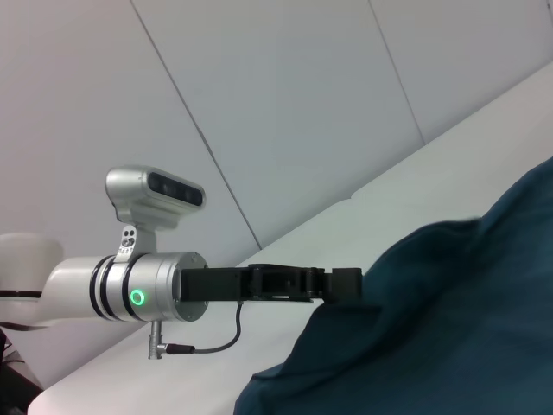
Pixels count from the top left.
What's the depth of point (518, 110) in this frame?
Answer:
91.7 centimetres
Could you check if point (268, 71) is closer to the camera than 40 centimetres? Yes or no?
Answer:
No
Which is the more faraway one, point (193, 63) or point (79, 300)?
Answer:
Point (193, 63)
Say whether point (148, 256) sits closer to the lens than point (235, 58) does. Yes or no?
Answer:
Yes
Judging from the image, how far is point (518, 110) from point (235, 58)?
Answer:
49.4 centimetres
